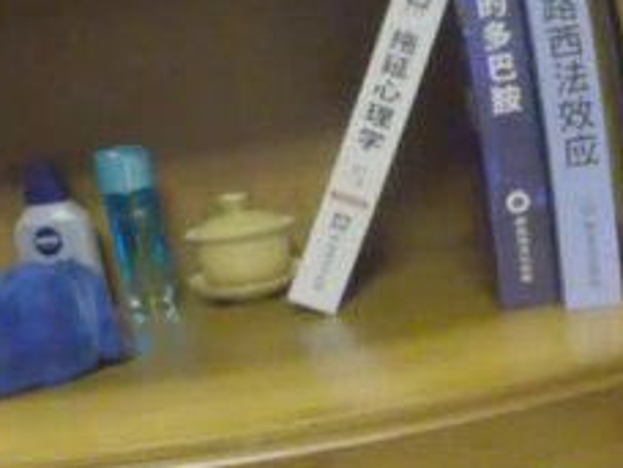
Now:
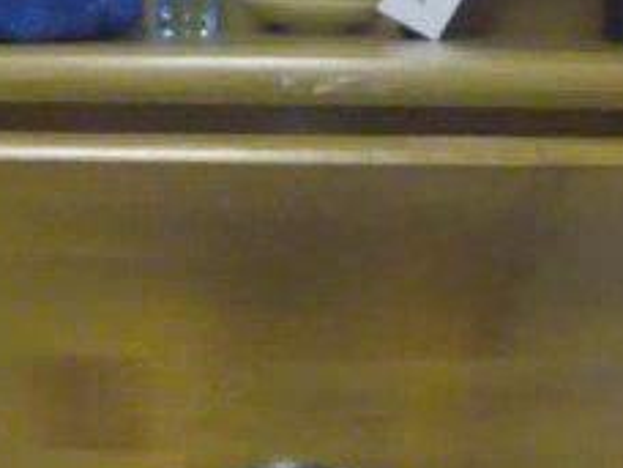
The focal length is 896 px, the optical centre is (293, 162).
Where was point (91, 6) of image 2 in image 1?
[90, 354]
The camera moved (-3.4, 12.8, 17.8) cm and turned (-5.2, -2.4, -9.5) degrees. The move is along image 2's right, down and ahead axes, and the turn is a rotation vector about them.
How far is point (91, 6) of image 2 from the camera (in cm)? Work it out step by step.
Match in image 1: (90, 354)
Lens distortion: too large to triangulate
Depth ~ 34.2 cm
